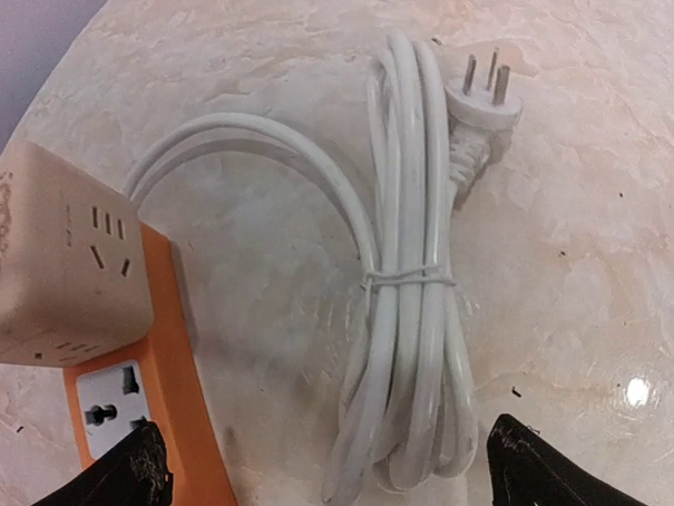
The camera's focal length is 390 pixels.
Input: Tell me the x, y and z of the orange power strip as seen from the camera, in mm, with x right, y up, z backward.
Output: (-58, -40, -136)
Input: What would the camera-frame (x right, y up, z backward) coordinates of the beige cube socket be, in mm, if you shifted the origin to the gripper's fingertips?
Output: (-70, 42, 9)
